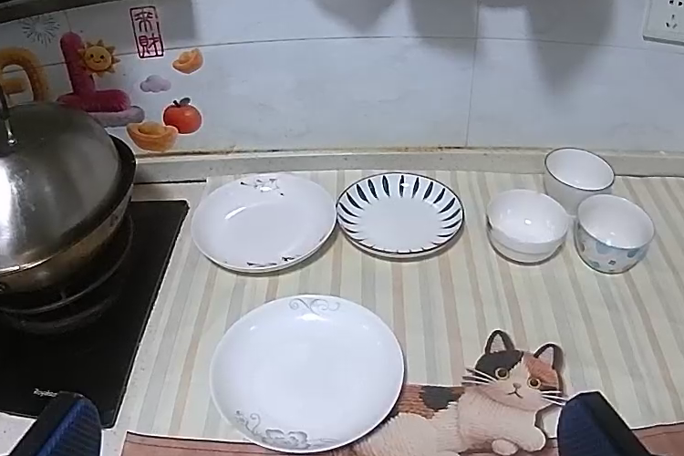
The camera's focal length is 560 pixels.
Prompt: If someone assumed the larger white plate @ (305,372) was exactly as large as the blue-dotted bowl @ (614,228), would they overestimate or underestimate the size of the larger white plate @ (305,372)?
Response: underestimate

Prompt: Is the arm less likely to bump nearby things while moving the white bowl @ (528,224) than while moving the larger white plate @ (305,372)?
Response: yes

